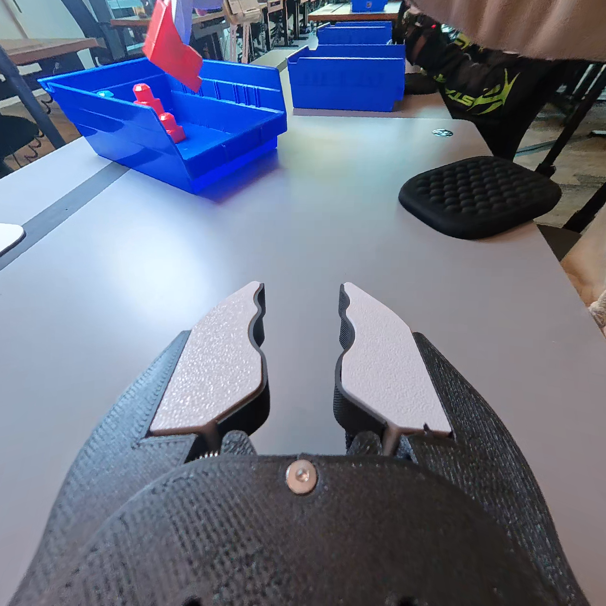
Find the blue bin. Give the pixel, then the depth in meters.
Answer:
[196,131], 0.497 meters

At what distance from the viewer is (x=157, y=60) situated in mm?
316

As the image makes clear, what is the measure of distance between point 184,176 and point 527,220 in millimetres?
418

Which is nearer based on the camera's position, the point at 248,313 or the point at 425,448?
the point at 425,448

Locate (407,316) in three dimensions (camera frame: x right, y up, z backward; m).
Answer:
(0.089, -0.011, -0.216)

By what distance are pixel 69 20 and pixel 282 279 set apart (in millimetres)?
6403

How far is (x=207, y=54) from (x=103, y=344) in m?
4.639

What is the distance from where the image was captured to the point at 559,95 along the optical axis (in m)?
2.594

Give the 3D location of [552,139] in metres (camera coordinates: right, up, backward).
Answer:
(2.109, 1.384, -2.146)

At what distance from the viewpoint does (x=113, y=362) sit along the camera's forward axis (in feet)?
0.647

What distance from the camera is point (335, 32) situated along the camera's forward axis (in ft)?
3.314

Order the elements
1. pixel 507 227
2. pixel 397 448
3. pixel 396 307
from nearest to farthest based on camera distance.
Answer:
pixel 397 448
pixel 396 307
pixel 507 227

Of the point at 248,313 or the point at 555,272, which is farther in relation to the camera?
the point at 555,272

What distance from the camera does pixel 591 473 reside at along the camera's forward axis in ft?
0.475

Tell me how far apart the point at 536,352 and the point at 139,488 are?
0.252 metres

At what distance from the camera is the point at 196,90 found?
35.9 centimetres

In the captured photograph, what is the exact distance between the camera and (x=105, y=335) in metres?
0.214

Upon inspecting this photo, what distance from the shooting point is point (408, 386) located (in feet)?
0.239
